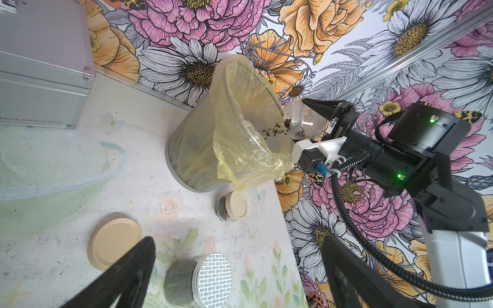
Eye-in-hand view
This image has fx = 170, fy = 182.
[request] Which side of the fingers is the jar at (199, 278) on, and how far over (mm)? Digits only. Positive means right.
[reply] -72
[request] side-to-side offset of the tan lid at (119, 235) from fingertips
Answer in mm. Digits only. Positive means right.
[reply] -225
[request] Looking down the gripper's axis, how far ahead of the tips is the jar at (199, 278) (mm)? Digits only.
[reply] 109
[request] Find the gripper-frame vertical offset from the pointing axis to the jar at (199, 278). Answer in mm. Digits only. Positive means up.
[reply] -232
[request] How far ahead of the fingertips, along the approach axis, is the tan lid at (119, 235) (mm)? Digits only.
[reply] 155
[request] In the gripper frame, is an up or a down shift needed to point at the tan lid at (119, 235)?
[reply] down
